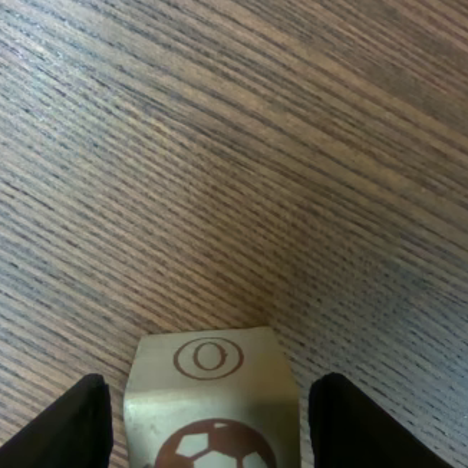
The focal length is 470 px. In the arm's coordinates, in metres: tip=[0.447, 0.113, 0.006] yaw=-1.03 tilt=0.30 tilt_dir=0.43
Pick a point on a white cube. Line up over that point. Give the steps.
White cube: pixel (211, 396)
Spot straight below the gripper: (213, 398)
Gap right in the image: about -0.001 m
Gap up in the image: about 0.009 m
Image right, in the arm's axes = (cos(yaw), sin(yaw)) = (cos(-1.03), sin(-1.03)) = (0.515, -0.857)
Image up, in the arm's axes = (-sin(yaw), cos(yaw)) = (0.857, 0.515)
Move = gap right * image right + gap up * image up = -0.001 * (0.515, -0.857) + 0.009 * (0.857, 0.515) = (0.007, 0.005) m
New position = tip + move = (0.447, 0.113) + (0.007, 0.005) = (0.454, 0.118) m
Distance to move = sqrt(0.007^2 + 0.005^2) = 0.009 m
Lined up before the move (within 0.02 m)? 0.009 < 0.02, so yes
